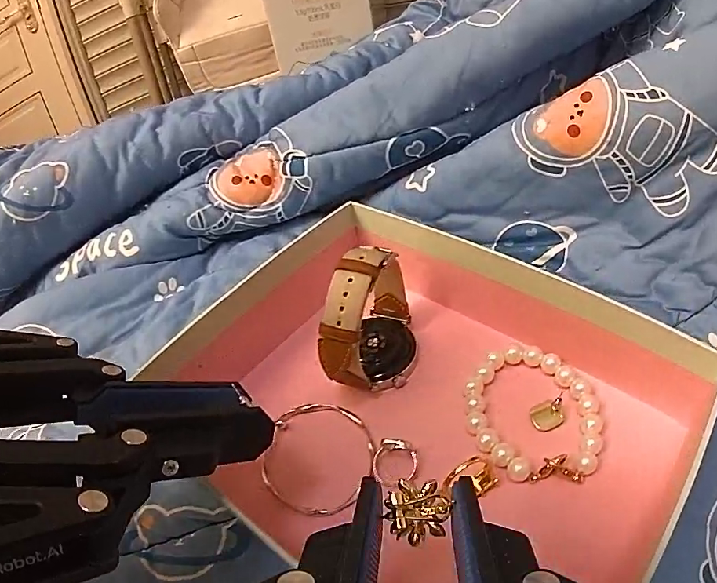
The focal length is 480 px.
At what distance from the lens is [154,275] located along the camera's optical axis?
29.3 cm

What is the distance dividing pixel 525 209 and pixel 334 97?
13.4 centimetres

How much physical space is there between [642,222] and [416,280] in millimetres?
128

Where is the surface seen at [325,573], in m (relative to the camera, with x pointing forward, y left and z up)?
(0.079, 0.007, -0.052)

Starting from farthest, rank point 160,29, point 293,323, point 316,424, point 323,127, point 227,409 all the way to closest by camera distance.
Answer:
point 160,29 > point 323,127 > point 293,323 > point 316,424 > point 227,409

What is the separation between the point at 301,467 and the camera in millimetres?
196

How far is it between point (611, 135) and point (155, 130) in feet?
0.913

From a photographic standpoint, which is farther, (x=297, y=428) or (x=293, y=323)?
(x=293, y=323)

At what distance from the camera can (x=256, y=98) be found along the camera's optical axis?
314 mm

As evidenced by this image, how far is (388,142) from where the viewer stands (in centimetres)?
27.9

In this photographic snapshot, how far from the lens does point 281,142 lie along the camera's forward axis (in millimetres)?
295

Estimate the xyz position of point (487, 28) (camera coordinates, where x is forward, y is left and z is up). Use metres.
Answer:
(0.242, -0.068, 0.155)

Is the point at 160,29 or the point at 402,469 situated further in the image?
the point at 160,29

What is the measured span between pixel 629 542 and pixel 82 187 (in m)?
0.363

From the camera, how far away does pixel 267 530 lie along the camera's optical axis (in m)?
0.176

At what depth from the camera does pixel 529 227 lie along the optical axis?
265 mm

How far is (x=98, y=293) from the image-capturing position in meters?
0.280

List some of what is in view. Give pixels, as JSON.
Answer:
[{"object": "thin wire bangle", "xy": [321, 460]}, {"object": "spiky gold flower earring", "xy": [415, 516]}]
